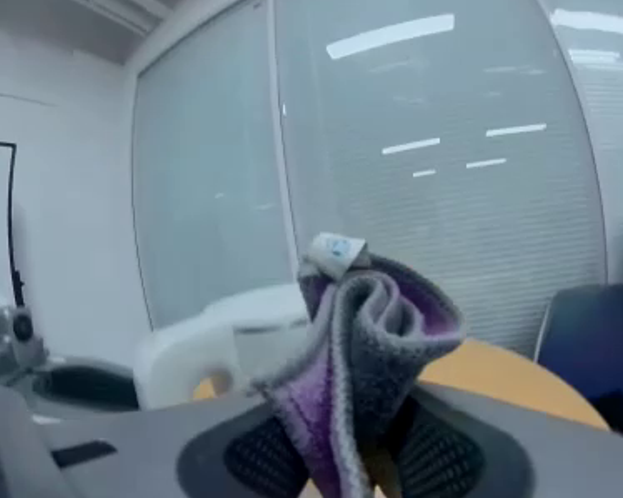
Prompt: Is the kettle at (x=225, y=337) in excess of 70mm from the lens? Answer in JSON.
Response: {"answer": true}

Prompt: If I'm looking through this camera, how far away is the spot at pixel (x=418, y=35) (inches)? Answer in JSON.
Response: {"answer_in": 26.4}

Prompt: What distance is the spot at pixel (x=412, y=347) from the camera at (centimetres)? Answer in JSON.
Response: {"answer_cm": 5.7}

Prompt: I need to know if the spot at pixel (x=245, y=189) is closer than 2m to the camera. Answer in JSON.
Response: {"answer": true}

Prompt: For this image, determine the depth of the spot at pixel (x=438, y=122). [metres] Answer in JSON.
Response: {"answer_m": 0.677}

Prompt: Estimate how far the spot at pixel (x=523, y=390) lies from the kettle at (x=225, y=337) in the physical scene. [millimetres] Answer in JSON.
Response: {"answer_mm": 483}

